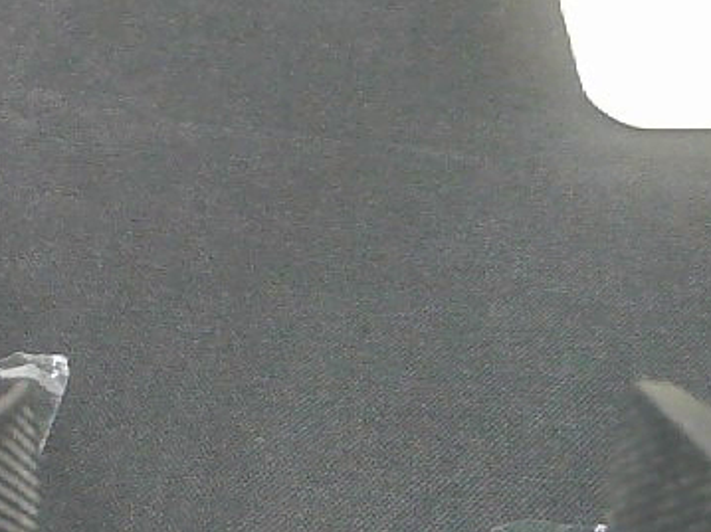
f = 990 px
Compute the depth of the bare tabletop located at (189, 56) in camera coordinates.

That's 0.497 metres.

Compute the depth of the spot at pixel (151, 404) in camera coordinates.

That's 0.384 metres.

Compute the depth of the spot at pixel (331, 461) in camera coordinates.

That's 0.375 metres.

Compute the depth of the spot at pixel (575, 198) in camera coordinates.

That's 0.456 metres.

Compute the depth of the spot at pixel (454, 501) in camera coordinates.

That's 0.369 metres.

